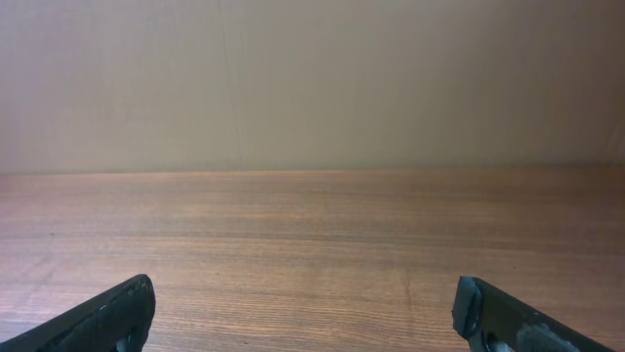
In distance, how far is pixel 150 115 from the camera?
2.098 ft

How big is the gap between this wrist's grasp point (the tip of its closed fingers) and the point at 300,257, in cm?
31.0

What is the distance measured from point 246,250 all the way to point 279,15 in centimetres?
38.5

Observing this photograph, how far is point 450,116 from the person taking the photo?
1.868ft

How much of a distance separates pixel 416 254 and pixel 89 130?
0.692 metres

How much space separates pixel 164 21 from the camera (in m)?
0.554

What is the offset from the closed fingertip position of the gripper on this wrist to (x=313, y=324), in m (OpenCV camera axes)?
(0.005, 0.109, 0.212)

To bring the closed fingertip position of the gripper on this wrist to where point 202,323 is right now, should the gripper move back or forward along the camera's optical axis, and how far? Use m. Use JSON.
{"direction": "forward", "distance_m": 0.222}

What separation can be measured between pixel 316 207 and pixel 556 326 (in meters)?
0.440

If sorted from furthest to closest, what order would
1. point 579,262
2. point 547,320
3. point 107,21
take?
1. point 107,21
2. point 579,262
3. point 547,320

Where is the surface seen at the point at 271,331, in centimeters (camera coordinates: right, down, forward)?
(-3.6, 15.0, 30.2)

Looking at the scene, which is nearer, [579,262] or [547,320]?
[547,320]

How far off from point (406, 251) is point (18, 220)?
0.632 m

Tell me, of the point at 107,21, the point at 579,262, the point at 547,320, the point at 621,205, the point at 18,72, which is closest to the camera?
the point at 547,320

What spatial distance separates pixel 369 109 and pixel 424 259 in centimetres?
30.3

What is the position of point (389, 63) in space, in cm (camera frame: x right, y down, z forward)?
(13.7, -19.3, 54.2)

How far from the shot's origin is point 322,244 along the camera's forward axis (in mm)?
416

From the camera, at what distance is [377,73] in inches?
21.74

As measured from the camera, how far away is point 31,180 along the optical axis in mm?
694

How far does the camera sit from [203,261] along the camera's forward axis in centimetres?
40.2

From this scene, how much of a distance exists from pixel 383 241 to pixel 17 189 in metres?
0.749

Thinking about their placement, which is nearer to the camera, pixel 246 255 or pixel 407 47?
pixel 246 255

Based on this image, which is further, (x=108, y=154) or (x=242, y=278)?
(x=108, y=154)

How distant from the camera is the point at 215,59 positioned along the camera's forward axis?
22.60 inches

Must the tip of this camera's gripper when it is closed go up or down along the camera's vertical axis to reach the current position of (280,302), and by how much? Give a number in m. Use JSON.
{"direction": "down", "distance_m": 0.099}

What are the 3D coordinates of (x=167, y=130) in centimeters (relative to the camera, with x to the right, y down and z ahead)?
(-29.1, -9.2, 64.9)

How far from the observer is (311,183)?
583 mm
